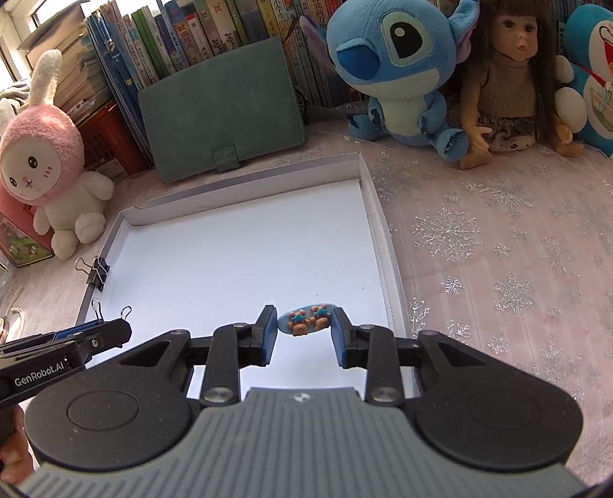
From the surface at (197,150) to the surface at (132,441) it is 36.7 centimeters.
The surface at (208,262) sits 26.6 centimeters from the camera.
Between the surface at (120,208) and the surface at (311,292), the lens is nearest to the surface at (311,292).
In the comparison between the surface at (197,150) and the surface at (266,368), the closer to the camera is the surface at (266,368).
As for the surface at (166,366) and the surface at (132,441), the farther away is the surface at (166,366).
